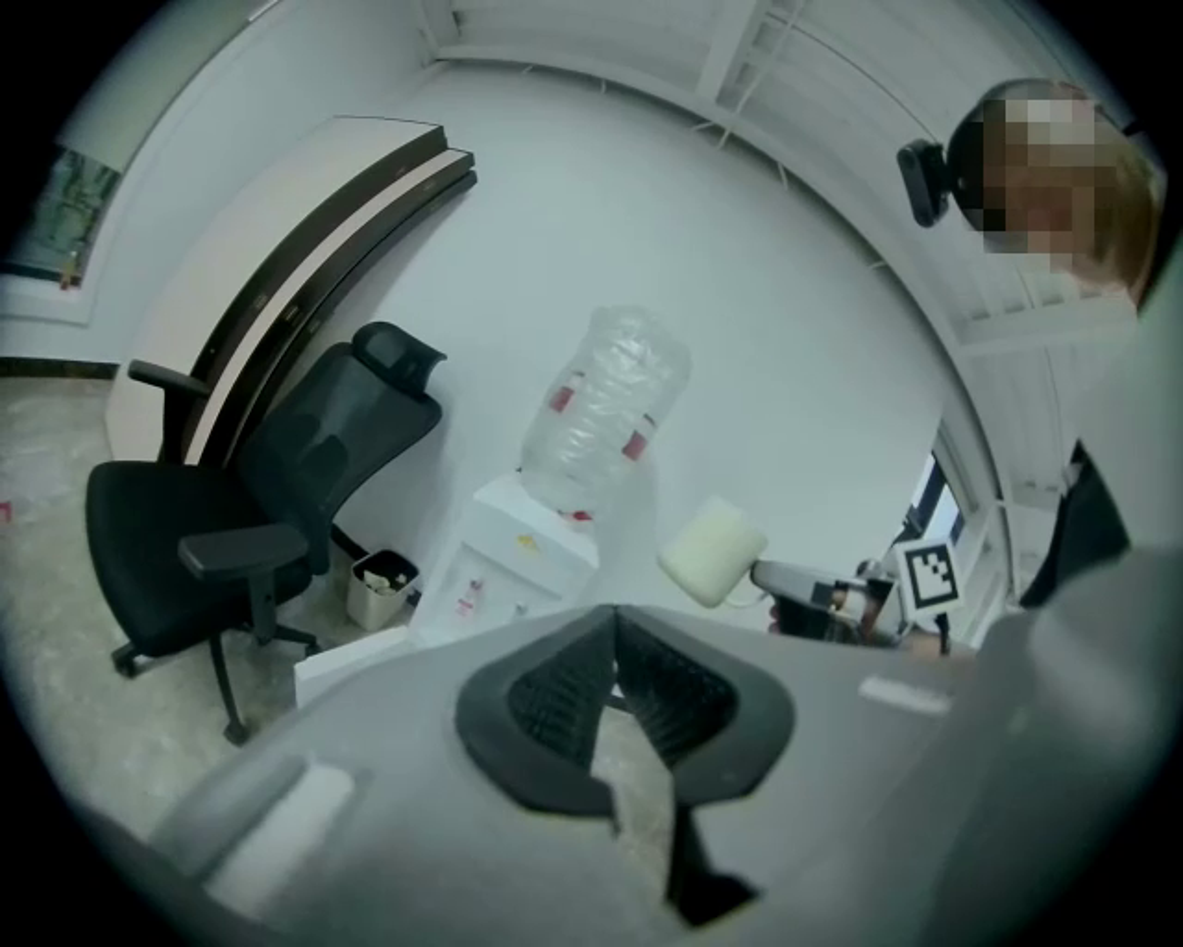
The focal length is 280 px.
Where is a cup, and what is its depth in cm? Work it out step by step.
Pixel: (712, 550)
Edges: (686, 525), (743, 579)
Size in the image = √((743 − 686)² + (579 − 525)²) = 79 px
Real size ≈ 7.6 cm
Distance from the camera = focal length × real size / size in the image = 280 × 7.6 / 79 = 26.9 cm
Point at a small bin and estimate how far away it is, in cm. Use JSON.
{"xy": [383, 585], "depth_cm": 82.4}
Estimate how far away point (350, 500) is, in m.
0.934
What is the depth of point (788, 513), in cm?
104.2
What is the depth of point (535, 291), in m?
0.905
